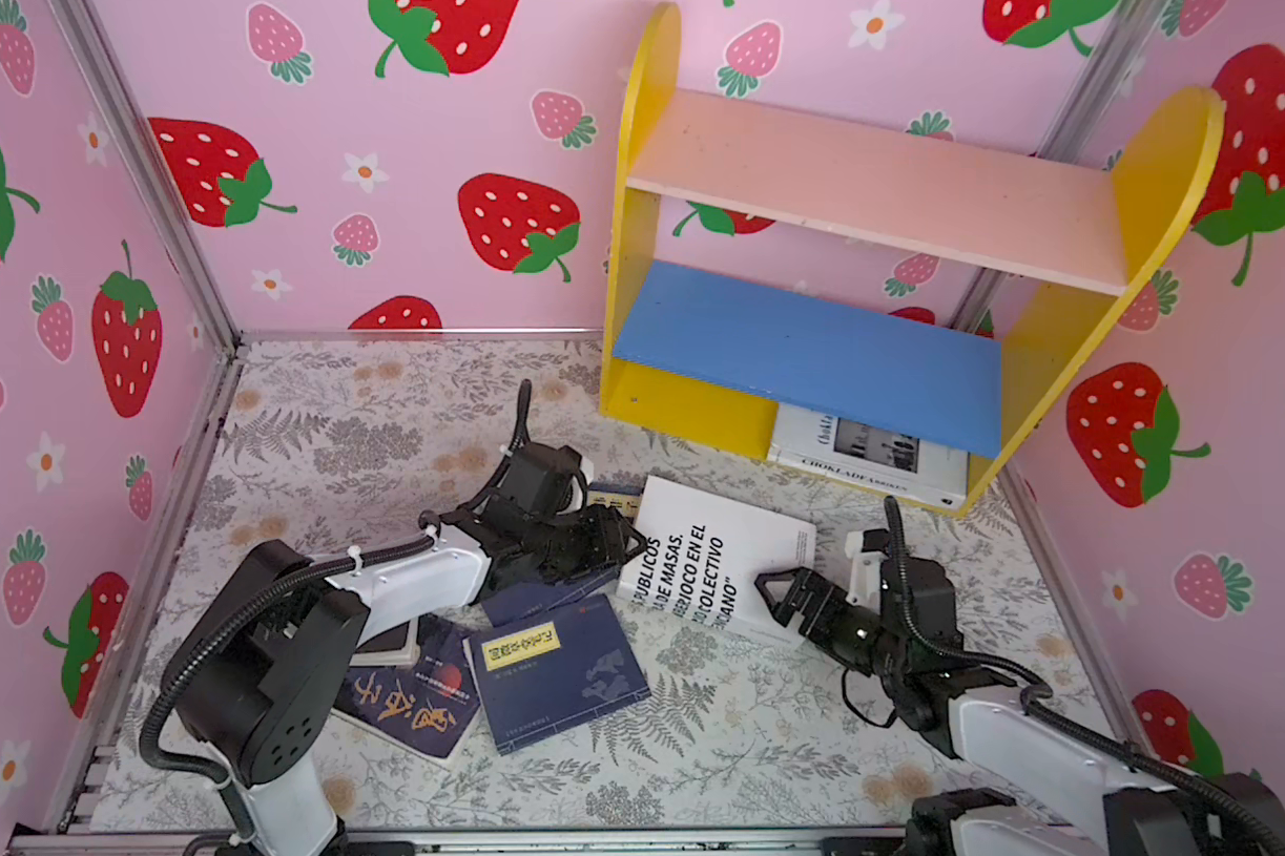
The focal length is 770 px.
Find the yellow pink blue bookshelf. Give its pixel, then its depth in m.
(705, 351), 1.038 m
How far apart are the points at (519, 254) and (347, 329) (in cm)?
33.0
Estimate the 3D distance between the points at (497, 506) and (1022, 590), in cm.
69.2
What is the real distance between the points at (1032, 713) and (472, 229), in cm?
88.7
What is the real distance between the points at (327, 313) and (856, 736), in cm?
96.5
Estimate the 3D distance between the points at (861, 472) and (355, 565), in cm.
74.1
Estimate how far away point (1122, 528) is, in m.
0.91
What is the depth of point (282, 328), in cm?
128.1
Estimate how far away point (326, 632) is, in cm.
48.2
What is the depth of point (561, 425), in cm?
113.3
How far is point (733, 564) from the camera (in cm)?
92.1
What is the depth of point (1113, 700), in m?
0.92
